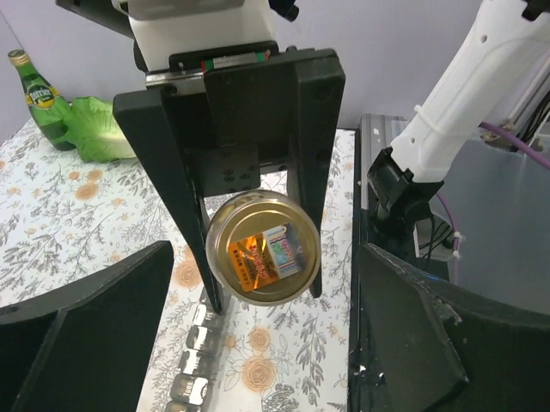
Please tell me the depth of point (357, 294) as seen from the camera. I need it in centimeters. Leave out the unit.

47.2

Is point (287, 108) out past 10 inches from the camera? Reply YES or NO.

NO

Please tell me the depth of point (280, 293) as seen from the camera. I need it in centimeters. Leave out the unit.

12.4

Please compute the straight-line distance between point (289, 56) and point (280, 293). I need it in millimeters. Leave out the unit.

103

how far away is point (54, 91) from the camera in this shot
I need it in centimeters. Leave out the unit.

59.6

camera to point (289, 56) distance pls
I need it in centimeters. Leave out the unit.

14.9

